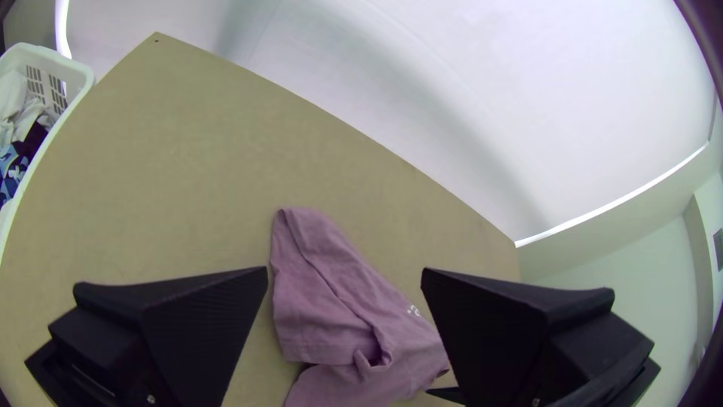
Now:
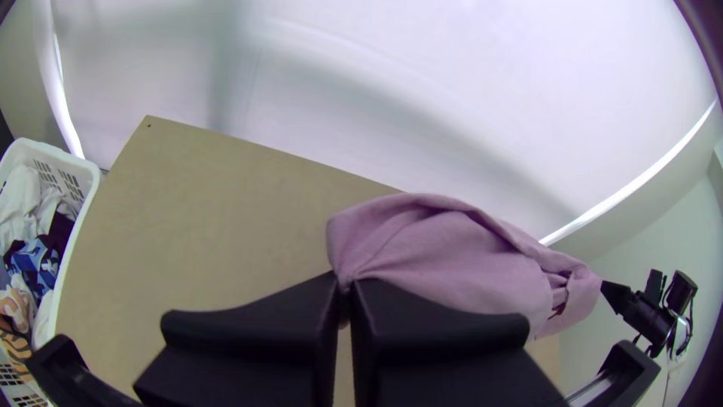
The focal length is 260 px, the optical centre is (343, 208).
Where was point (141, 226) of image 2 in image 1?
[126, 130]
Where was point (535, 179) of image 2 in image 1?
[518, 175]
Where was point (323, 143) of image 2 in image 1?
[323, 95]
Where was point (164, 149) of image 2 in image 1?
[167, 64]
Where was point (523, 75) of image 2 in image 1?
[527, 70]
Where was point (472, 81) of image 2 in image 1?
[480, 63]
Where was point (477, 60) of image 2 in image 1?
[489, 45]
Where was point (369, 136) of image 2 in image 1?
[370, 96]
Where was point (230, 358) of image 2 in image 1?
on the gripper
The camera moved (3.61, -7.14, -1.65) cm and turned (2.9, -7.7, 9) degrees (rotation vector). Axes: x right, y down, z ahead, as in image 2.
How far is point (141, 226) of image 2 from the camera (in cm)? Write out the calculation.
Match in image 1: (126, 130)
Lens distortion: too large to triangulate
Estimated depth ≈ 29.3 cm
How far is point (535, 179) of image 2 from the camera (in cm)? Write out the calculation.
Match in image 1: (518, 175)
Lens distortion: too large to triangulate
Estimated depth ≈ 59.3 cm
